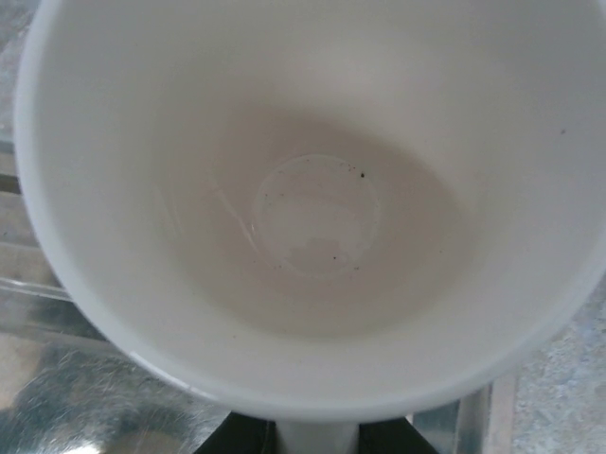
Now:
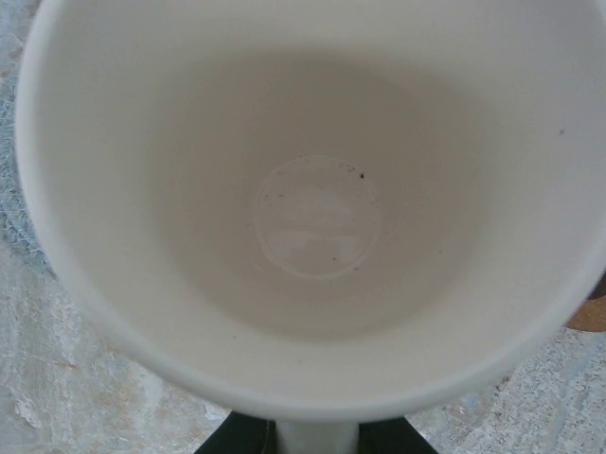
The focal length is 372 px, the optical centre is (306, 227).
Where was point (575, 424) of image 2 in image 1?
out of view
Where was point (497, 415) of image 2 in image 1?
out of view
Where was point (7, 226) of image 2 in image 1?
out of view
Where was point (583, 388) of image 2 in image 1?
out of view
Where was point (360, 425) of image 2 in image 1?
on the gripper
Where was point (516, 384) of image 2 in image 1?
out of view
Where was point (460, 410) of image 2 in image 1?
out of view
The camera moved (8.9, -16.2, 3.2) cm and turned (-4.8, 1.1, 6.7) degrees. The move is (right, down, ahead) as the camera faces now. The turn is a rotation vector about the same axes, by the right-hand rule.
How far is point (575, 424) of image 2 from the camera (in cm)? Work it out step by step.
Same point in image 1: out of view, so can't triangulate
Depth ≈ 15.5 cm
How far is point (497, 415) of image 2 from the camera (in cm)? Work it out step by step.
Same point in image 1: out of view, so can't triangulate
Depth ≈ 15.5 cm
